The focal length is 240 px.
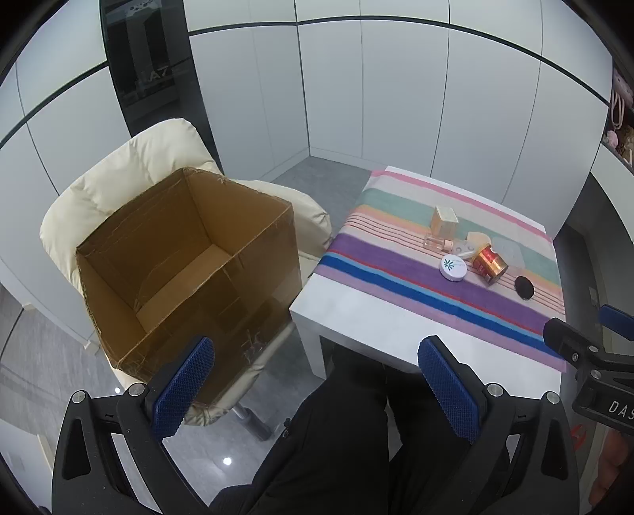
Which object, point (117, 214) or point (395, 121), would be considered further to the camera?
point (395, 121)

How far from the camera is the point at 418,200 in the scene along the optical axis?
0.559 meters

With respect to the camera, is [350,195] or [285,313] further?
[350,195]

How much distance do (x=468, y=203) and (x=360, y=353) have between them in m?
0.493

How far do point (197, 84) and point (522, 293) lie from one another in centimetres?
135.4

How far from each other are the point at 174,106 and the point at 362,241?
2861 mm

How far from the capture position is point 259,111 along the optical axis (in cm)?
113.8

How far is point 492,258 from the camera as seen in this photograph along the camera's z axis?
36.6 cm

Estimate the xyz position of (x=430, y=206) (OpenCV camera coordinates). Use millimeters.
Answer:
(284, -151, 542)

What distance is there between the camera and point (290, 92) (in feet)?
4.058

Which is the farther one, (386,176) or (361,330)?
(386,176)

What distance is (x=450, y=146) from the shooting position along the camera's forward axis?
1067 millimetres

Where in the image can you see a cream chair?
(130, 166)

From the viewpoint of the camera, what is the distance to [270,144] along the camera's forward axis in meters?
1.348

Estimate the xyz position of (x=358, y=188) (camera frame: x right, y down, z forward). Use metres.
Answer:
(0.256, -0.477, 1.392)

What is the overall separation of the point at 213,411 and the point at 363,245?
412 millimetres

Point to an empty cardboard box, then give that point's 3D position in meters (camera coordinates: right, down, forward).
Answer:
(186, 253), at (-0.301, -0.033, 0.511)

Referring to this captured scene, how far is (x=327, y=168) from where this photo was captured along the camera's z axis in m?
1.563

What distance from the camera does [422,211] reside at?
1.743 feet

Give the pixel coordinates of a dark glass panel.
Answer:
(150, 79)
